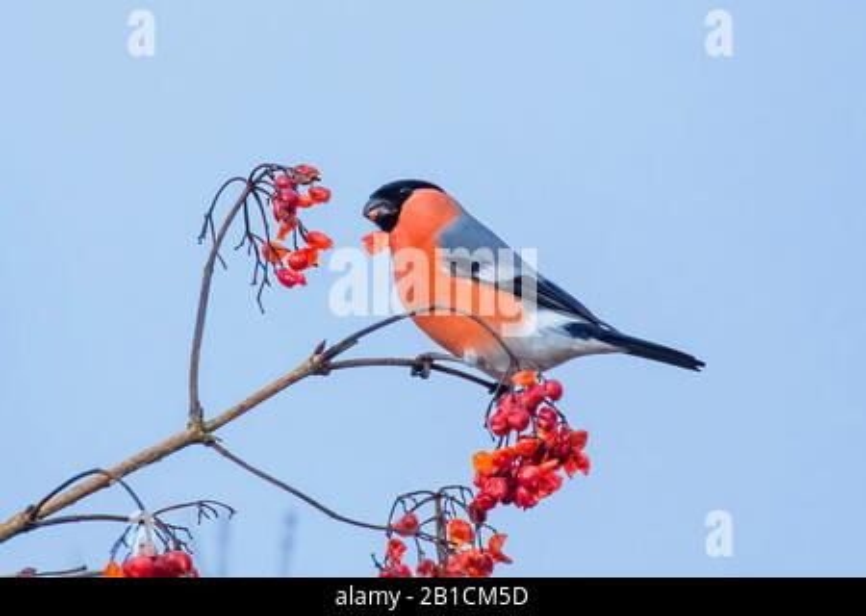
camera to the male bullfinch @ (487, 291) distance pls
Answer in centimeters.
Estimated at 97.0 cm.

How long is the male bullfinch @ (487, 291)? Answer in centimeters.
I'd say 17.7 cm.

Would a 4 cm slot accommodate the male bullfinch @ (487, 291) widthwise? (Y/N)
N

